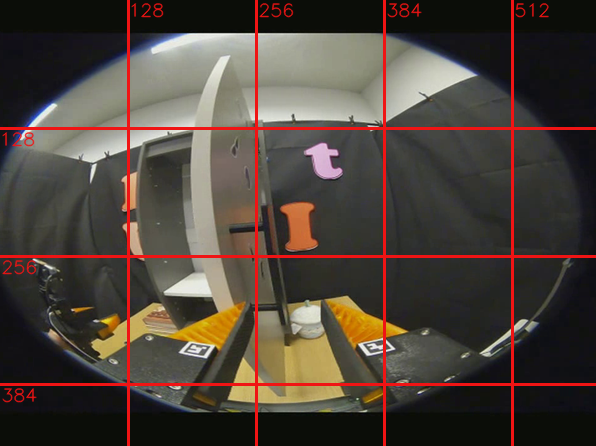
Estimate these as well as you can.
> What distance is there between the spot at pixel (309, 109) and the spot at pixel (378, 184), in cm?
76.8 cm
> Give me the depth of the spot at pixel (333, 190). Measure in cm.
100.3 cm
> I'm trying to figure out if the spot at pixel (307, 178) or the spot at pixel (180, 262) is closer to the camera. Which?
the spot at pixel (180, 262)
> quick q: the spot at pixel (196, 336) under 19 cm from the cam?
yep
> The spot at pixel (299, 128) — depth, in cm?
98.4 cm
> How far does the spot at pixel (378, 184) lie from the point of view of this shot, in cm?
102.6 cm
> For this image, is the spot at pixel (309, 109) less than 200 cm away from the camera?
yep
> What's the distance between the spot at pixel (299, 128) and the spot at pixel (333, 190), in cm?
47.1 cm
